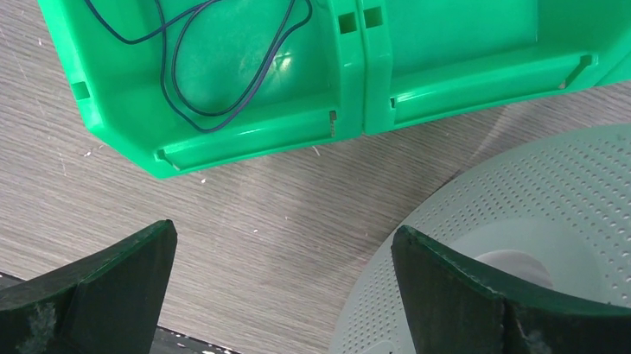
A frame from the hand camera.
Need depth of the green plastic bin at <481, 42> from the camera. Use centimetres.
Roughly 21.3 centimeters
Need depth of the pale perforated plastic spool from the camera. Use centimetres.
Roughly 16.0 centimeters
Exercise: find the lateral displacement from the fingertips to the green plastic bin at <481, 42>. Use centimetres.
Right: 11.4 centimeters
